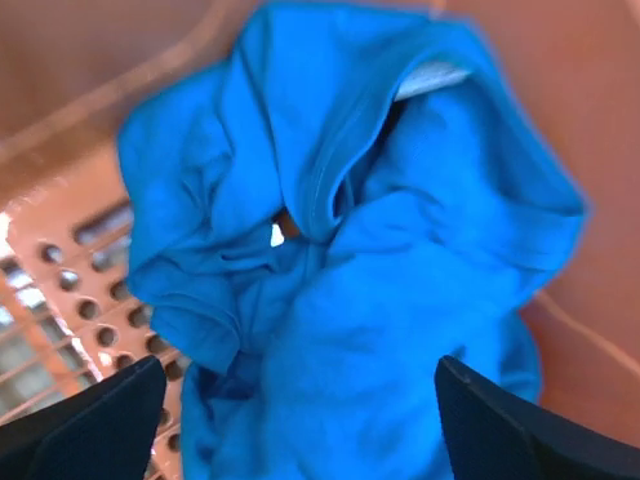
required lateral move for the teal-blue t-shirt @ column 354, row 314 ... right
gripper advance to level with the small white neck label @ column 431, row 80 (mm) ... 85
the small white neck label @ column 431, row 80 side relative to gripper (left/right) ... right
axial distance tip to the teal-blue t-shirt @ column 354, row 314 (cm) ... 3.4
